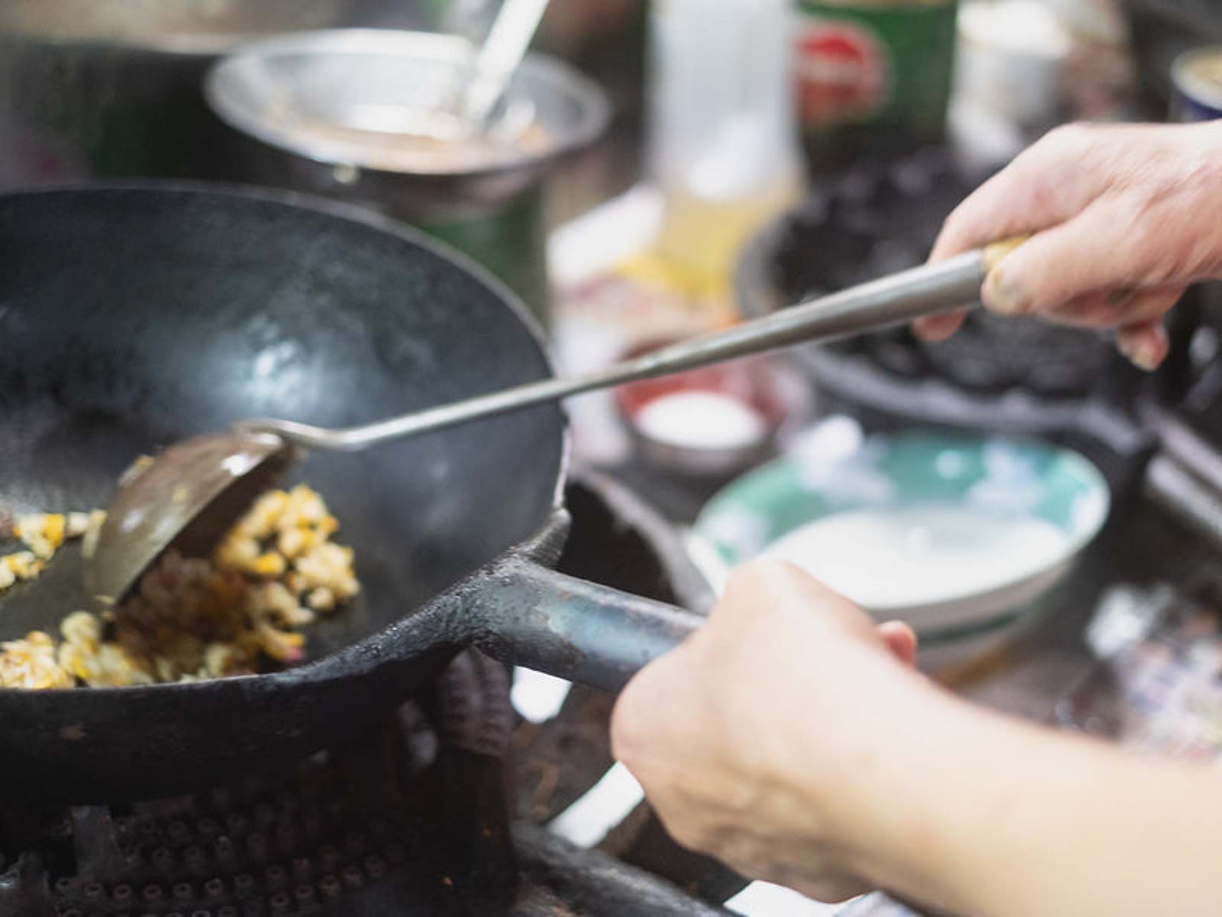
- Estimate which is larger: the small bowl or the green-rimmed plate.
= green-rimmed plate
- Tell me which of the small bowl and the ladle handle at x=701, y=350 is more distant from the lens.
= small bowl
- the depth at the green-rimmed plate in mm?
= 982
